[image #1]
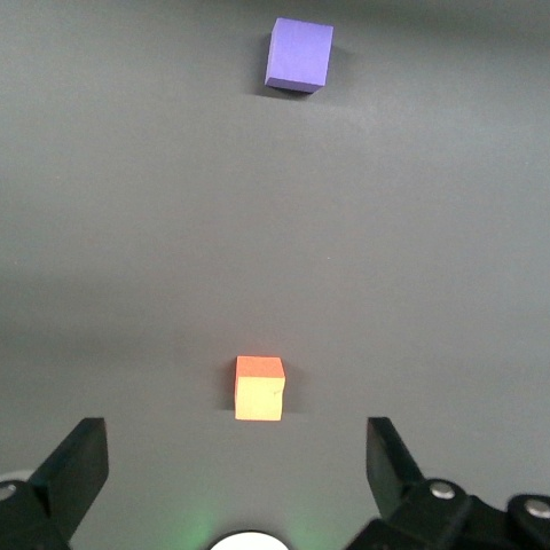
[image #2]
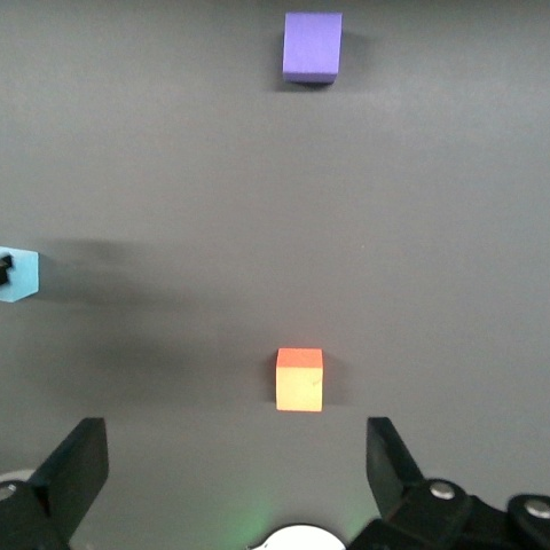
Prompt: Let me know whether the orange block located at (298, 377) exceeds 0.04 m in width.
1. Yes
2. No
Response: 1.

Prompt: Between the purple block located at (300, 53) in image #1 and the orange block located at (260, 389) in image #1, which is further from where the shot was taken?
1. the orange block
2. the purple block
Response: 1.

